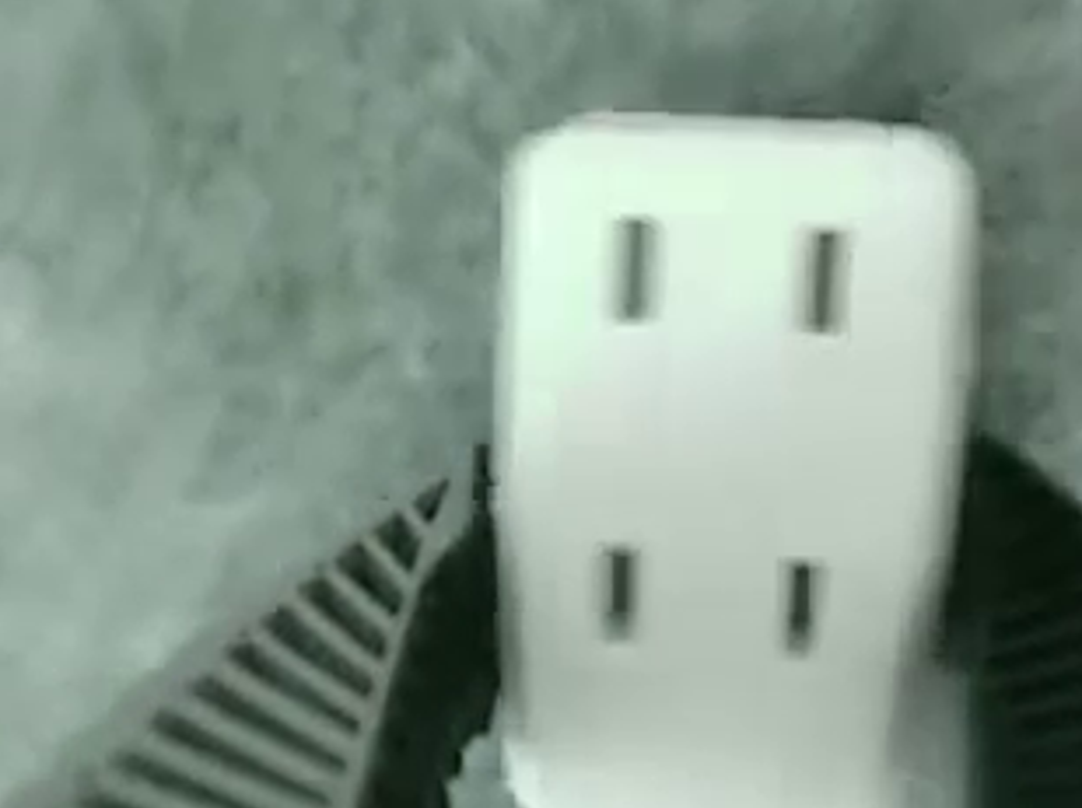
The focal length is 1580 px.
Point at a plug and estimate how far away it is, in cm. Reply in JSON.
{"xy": [733, 327], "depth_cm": 9.8}
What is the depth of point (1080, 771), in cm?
8.9
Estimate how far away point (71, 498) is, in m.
0.126
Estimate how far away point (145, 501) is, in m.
0.126
